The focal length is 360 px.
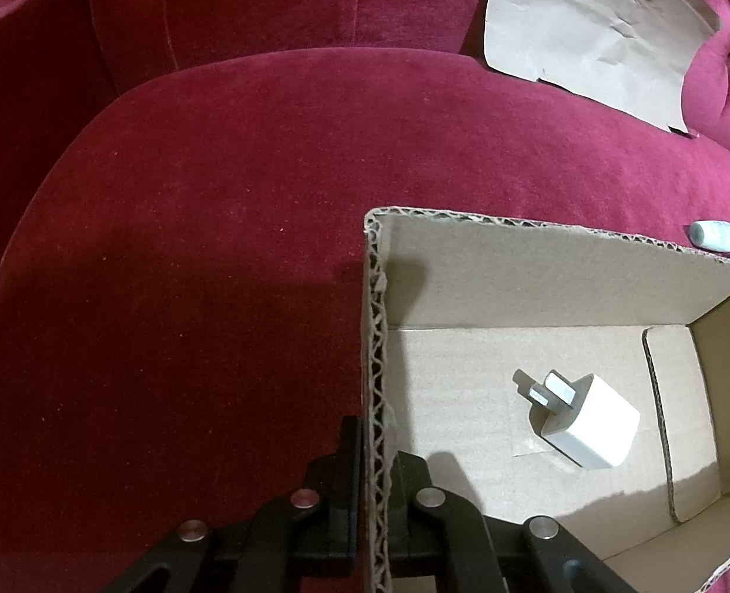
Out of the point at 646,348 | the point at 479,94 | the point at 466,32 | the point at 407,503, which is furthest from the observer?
the point at 466,32

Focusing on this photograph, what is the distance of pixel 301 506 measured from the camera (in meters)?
0.069

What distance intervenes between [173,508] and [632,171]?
1.184 ft

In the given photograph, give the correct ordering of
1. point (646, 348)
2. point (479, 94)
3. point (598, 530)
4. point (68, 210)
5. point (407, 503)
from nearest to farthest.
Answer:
point (407, 503) < point (598, 530) < point (646, 348) < point (68, 210) < point (479, 94)

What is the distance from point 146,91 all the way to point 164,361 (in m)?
0.283

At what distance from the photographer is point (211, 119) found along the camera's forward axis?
219 mm

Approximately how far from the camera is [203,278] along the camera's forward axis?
155mm

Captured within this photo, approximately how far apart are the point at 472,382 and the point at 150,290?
0.151 metres

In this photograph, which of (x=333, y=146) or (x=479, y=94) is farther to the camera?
(x=479, y=94)

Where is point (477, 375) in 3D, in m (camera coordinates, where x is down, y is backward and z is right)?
(0.031, -0.138, 0.045)

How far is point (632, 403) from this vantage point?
0.438 ft

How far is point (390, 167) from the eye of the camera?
0.636 feet

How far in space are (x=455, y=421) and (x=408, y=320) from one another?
0.141ft

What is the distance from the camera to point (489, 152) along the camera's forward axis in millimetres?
207

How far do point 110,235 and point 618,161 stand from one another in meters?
0.357

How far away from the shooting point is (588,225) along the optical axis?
0.606ft

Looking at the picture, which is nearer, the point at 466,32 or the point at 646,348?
the point at 646,348

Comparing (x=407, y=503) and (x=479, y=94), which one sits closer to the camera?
(x=407, y=503)

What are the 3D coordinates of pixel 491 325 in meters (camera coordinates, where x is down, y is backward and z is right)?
(0.012, -0.146, 0.053)

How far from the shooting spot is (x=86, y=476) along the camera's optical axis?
10.7cm

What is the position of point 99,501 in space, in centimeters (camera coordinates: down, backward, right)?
(8.3, -10.3, -11.4)

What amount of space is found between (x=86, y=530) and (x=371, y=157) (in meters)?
0.239

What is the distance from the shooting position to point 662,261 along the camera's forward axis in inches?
4.01
